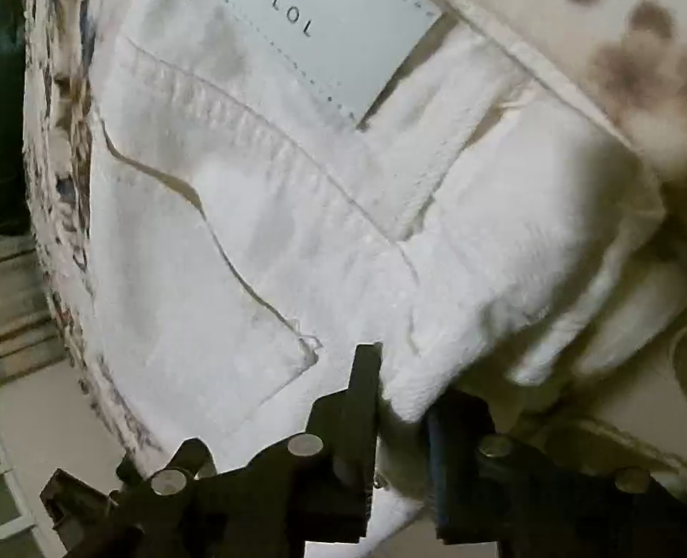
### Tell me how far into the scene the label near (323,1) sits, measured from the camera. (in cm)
9.5

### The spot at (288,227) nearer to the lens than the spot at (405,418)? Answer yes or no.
no

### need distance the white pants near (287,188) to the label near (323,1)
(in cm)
5.2

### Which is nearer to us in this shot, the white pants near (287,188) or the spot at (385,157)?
spot at (385,157)

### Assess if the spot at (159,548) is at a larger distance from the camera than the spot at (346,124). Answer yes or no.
no

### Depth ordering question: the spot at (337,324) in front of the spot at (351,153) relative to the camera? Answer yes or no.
no

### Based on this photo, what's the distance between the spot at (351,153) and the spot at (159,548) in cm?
9.3

